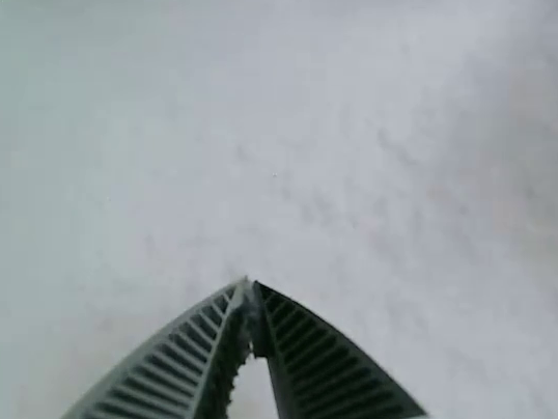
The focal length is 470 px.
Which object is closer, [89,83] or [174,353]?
[174,353]

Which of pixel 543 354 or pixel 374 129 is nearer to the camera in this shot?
pixel 543 354

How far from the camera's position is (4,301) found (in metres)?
0.210

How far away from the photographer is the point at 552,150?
178 millimetres

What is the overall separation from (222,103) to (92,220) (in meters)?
0.081

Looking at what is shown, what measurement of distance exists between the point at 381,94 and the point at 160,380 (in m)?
0.152

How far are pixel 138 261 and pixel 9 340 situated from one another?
0.213ft

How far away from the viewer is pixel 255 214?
194 millimetres

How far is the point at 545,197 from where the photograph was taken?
0.567 ft

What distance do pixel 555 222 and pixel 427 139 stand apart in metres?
0.054

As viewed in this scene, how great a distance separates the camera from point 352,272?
177 mm

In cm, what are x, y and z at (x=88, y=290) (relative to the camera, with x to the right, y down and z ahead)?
(-8.1, 3.5, 20.1)

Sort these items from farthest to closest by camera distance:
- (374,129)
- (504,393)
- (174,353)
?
(374,129)
(504,393)
(174,353)

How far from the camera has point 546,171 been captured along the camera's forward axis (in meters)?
0.176

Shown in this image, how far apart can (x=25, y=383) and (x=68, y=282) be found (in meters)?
0.043

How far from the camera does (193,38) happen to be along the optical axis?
0.245m

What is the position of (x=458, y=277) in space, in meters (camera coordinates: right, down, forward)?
(0.064, 0.024, 0.170)

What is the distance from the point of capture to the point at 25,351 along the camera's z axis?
198mm

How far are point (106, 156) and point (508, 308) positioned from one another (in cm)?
18.5

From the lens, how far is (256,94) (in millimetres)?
218

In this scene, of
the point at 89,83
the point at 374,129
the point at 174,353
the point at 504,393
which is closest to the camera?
the point at 174,353

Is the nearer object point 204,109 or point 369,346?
point 369,346

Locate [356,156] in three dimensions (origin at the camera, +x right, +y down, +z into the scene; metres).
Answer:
(0.032, -0.022, 0.192)
